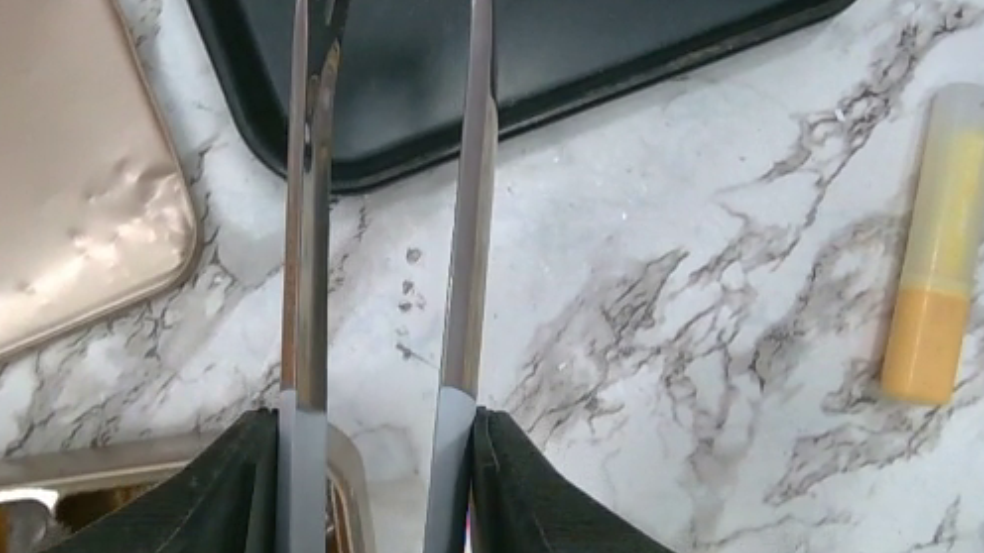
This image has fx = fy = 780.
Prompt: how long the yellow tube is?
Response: 118 millimetres

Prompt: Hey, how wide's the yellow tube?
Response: 23 millimetres

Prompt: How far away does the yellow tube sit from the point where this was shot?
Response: 279 millimetres

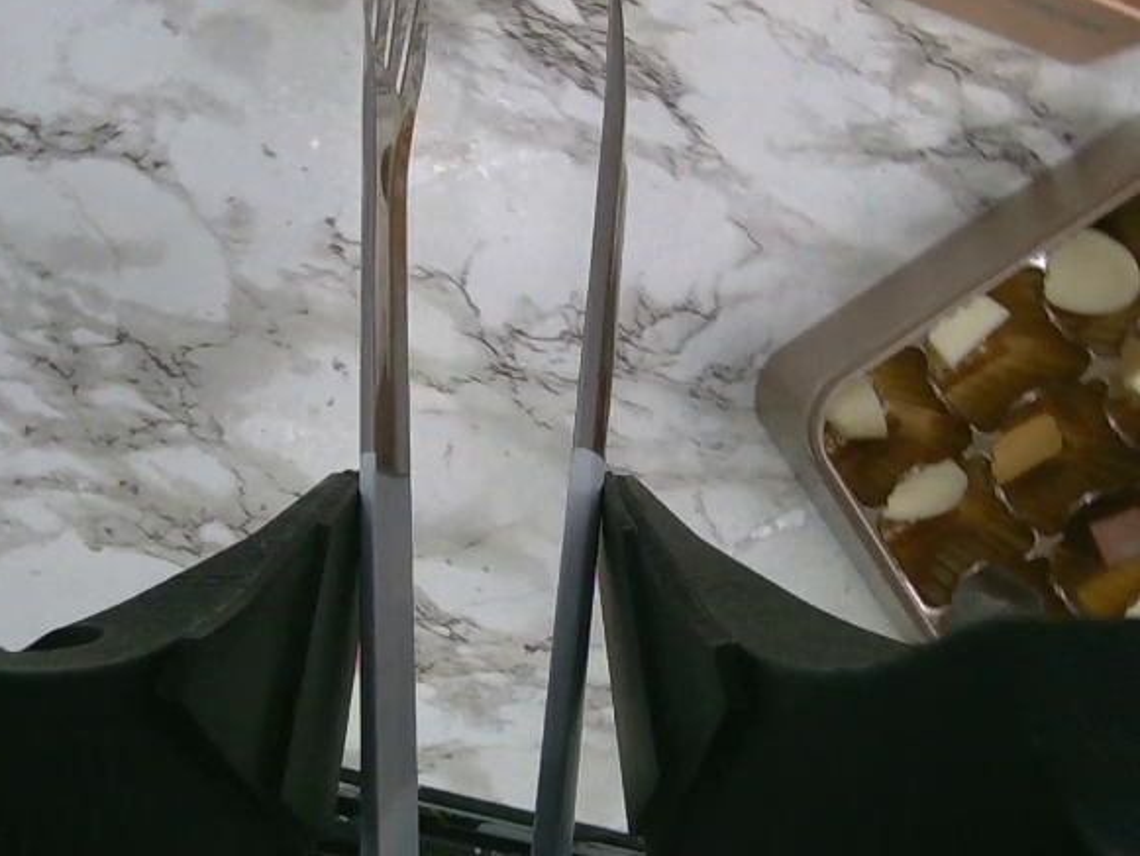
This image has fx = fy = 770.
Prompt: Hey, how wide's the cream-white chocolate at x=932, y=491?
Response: 28 millimetres

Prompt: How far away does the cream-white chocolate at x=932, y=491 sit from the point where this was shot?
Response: 267 millimetres

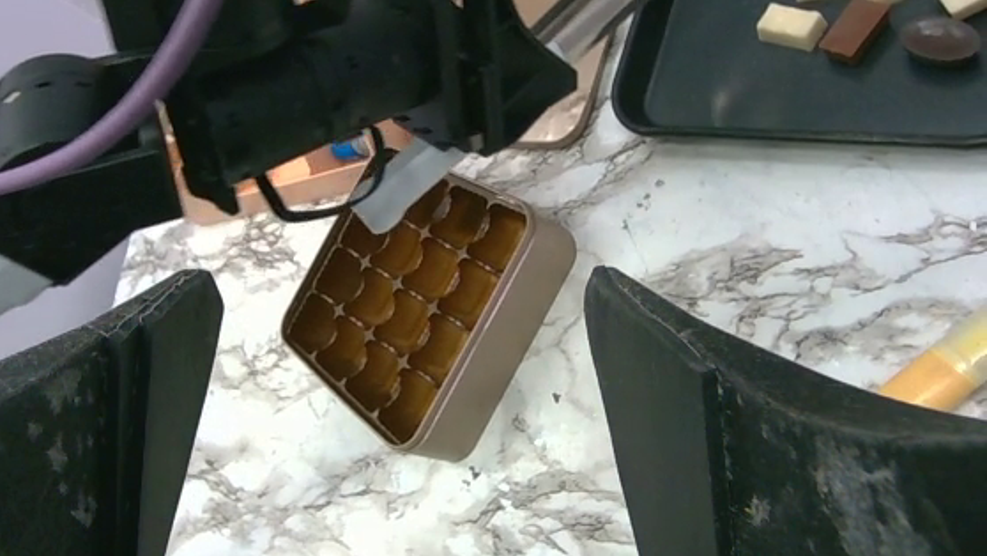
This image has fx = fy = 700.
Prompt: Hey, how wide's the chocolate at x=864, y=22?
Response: 24 millimetres

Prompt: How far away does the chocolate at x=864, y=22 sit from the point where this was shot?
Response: 399 millimetres

